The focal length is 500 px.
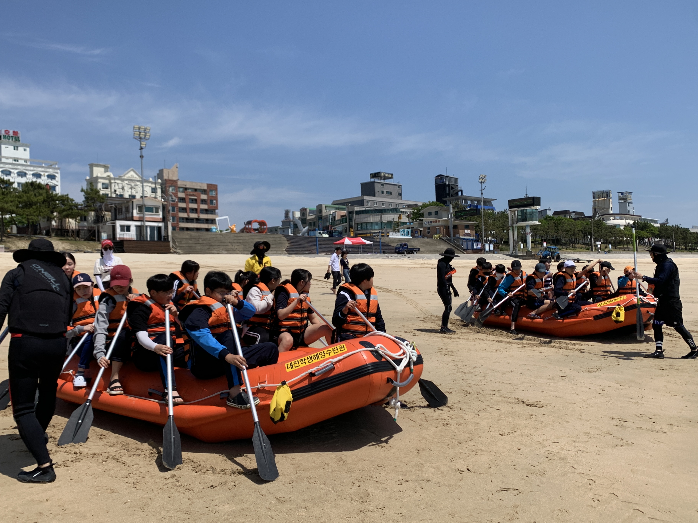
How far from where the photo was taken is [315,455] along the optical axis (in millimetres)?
4389

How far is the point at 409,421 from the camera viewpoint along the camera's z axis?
523 centimetres

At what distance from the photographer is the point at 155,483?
12.6 feet

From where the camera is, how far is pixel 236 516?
11.0 ft

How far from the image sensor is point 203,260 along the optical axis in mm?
32576

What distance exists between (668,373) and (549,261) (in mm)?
5059

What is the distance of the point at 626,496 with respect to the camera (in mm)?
3577

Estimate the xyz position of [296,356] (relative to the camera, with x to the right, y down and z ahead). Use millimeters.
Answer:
(-521, 951, 4960)

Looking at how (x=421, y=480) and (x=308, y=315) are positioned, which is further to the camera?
(x=308, y=315)

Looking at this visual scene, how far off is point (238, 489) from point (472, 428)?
7.98ft

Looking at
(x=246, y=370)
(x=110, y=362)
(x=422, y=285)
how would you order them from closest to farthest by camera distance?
(x=246, y=370) < (x=110, y=362) < (x=422, y=285)

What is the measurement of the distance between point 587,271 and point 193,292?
8130 mm

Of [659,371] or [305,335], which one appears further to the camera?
[659,371]

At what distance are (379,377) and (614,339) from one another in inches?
287

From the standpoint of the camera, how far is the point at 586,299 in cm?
1058

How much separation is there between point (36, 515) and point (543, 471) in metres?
3.75

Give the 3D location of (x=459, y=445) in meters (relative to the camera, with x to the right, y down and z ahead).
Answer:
(1.02, 1.70, 4.58)

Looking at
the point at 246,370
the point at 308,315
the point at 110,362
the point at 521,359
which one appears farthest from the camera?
the point at 521,359

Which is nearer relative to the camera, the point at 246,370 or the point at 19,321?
the point at 19,321

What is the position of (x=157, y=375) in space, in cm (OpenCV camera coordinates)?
(-196, 117, 509)

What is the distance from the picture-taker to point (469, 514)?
3393mm

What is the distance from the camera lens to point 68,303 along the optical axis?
12.7 feet

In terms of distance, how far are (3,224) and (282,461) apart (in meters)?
45.8
